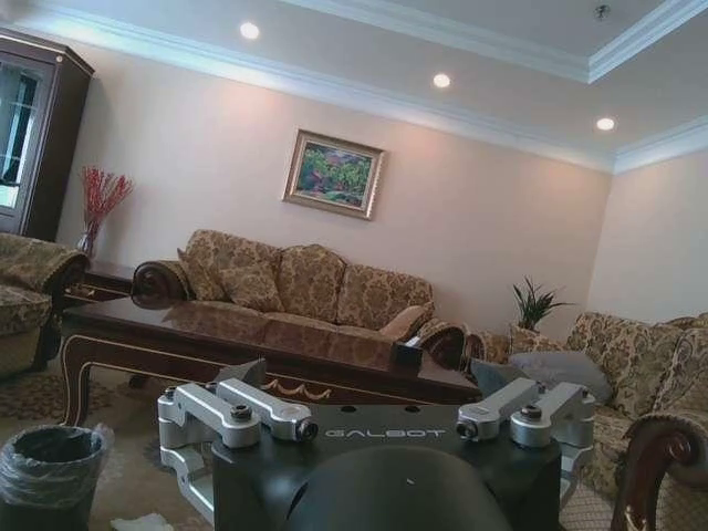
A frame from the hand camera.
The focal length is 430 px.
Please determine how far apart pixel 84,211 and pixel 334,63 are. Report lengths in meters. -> 2.44
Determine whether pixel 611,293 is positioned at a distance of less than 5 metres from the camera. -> Yes.
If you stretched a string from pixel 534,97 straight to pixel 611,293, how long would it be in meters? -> 1.81
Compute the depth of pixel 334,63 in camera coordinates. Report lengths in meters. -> 3.55
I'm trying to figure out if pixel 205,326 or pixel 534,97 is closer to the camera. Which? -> pixel 205,326
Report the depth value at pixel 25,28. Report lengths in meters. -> 3.58
